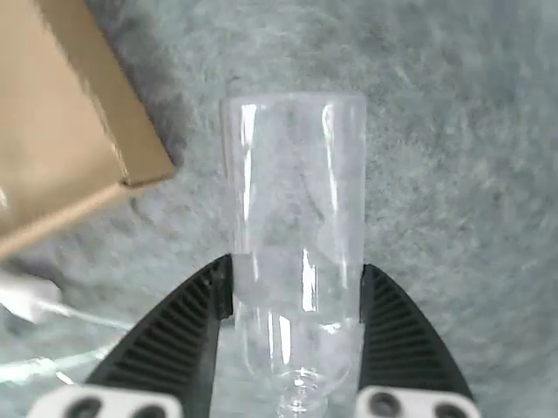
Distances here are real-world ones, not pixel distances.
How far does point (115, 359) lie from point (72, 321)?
18.7 cm

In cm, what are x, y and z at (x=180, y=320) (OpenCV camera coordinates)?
(-2.8, 2.9, 10.2)

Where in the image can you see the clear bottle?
(292, 174)

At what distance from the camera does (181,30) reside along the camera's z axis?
0.210m

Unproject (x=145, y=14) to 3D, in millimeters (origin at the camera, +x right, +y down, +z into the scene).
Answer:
(-77, -105, 213)

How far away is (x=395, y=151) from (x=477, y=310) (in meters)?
0.094

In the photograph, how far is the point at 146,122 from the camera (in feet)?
0.698

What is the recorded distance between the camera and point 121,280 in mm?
234

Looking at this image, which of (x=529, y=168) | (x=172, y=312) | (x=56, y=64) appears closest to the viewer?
(x=172, y=312)

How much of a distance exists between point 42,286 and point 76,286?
0.069ft

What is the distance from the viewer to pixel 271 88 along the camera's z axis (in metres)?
0.205

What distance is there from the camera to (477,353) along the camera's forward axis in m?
0.210

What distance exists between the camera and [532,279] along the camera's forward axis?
0.659ft

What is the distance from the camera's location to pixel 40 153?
237mm

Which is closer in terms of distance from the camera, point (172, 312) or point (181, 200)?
point (172, 312)

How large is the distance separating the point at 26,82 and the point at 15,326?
152mm

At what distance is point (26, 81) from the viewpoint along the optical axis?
0.766 ft

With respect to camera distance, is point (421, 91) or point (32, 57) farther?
point (32, 57)
